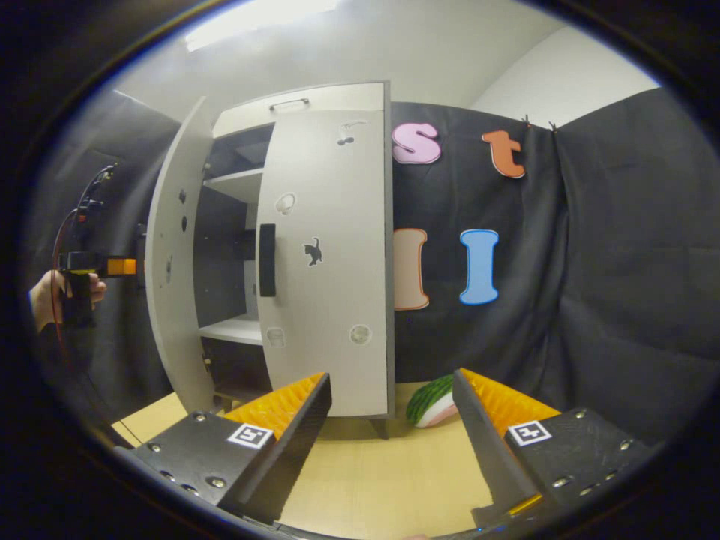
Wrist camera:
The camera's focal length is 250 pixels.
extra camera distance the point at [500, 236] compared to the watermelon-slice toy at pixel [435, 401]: 22.7 cm
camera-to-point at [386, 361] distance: 48.0 cm
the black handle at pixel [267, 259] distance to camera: 43.5 cm
